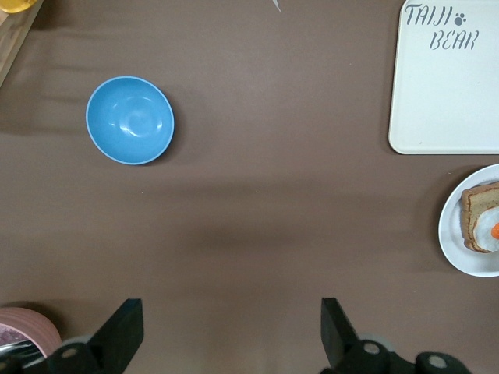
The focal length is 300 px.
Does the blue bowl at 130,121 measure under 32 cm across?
Yes.
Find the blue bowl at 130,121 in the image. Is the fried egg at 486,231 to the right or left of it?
Right.
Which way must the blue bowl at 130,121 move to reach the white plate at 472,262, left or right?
Right.
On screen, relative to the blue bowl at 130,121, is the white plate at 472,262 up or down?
Down.
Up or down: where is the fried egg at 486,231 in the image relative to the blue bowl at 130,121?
Down.
